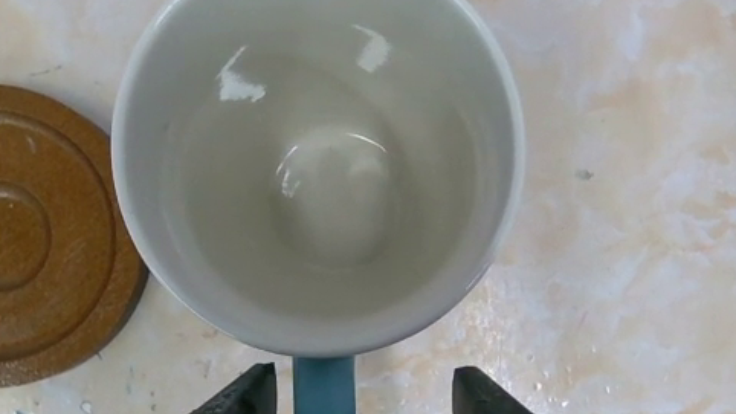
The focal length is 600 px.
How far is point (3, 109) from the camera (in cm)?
21.1
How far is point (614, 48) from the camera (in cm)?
22.9
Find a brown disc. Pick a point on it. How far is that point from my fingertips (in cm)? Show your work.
Where the fingertips would meet: pixel (365, 375), depth ≈ 14.9 cm
Brown disc: pixel (19, 272), depth ≈ 21.8 cm
Forward = object depth − fingertip depth = 21.8 − 14.9 = 6.9 cm
Right of the fingertips ≈ -12.9 cm
Down from the fingertips ≈ -2.8 cm
Straight-line distance = √(forward² + right² + down²) = √(6.9² + (-12.9)² + (-2.8)²) = 14.9 cm
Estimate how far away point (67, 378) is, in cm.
22.6
